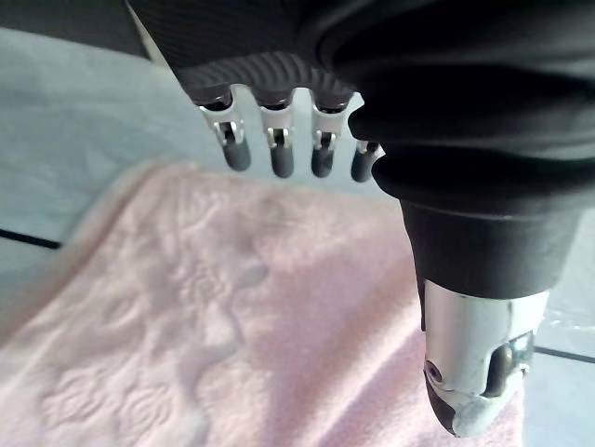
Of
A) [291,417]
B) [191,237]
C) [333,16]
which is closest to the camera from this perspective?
[333,16]

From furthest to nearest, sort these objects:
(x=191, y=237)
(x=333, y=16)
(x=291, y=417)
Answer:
(x=191, y=237) → (x=291, y=417) → (x=333, y=16)

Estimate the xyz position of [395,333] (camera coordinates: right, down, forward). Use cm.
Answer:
(6.1, 6.8, 18.9)

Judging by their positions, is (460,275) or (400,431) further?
(400,431)

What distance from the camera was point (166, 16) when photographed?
6.5 cm

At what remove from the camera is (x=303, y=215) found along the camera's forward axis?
0.776 feet

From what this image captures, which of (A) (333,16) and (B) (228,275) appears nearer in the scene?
(A) (333,16)

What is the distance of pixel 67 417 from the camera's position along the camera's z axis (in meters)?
0.167

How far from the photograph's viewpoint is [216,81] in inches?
3.45

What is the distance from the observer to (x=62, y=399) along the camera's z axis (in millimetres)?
171

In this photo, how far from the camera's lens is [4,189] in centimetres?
23.8

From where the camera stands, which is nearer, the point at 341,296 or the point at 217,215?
the point at 341,296

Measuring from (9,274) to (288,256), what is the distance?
0.690 ft

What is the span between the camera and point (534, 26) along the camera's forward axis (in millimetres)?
38

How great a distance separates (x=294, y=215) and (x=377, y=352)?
12.1 centimetres

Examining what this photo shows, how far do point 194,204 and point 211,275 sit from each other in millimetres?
70

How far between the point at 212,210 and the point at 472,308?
8.35 inches

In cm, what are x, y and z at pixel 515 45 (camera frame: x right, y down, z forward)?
(3.0, -2.7, 4.0)

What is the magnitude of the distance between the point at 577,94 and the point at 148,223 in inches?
9.93

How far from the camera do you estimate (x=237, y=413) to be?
0.550ft

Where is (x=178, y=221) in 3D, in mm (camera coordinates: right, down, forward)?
(-104, -10, 233)

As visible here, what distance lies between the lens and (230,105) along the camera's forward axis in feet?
0.422

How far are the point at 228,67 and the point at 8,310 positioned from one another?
0.243 metres
